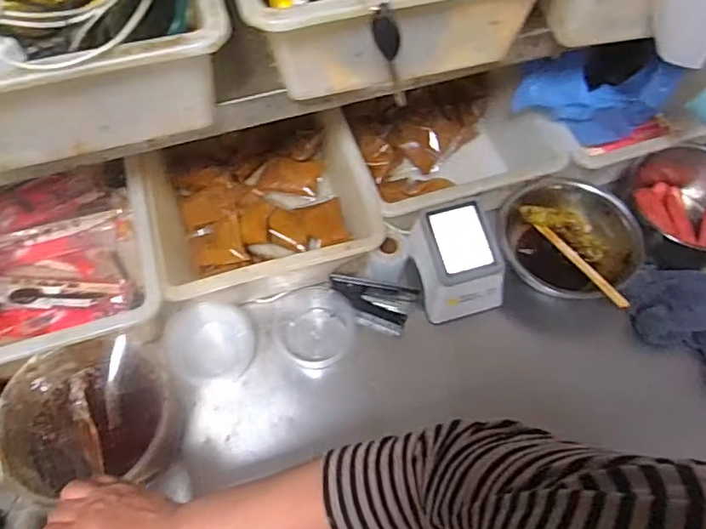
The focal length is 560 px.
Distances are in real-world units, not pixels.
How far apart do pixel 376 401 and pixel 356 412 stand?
0.030m

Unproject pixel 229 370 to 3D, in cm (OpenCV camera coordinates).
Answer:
(-15.7, 13.5, 71.1)

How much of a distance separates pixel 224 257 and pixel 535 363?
449 mm

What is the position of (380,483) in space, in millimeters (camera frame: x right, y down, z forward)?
(21, 163, 417)

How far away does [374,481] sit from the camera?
418 millimetres

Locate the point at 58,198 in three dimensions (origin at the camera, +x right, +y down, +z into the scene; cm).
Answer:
(-42.2, -9.4, 80.2)

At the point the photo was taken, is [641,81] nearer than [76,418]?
No

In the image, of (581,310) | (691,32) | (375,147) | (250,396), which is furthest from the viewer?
(375,147)

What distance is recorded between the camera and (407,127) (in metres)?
0.834

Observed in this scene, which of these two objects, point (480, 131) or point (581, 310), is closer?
point (581, 310)

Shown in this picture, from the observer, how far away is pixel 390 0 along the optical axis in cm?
43.0

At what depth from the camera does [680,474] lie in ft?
0.822

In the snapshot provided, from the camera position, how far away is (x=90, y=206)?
82.0 centimetres

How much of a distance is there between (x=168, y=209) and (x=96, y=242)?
12.0 cm

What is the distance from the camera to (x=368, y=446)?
17.40 inches

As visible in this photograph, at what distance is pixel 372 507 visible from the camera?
0.414m

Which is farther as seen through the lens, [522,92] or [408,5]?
[522,92]

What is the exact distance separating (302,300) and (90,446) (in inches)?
11.50

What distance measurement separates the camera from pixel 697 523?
0.217 meters

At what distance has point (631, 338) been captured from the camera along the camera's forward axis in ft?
2.438

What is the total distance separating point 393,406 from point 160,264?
33.9 centimetres

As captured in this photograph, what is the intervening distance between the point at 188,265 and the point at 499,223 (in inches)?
16.49

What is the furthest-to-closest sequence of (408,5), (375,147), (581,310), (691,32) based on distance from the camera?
(375,147) > (581,310) > (691,32) > (408,5)
